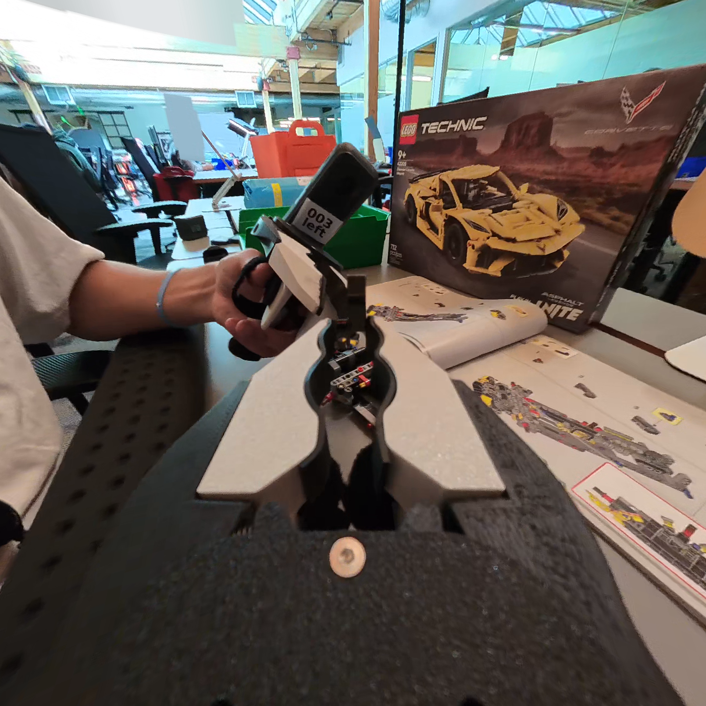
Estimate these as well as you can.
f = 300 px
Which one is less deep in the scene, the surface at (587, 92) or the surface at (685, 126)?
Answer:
The surface at (685, 126)
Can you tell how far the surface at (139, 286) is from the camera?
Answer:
Approximately 13.3 inches
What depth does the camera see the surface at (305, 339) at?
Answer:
Approximately 4.6 inches
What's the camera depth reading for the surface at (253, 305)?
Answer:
Approximately 9.2 inches
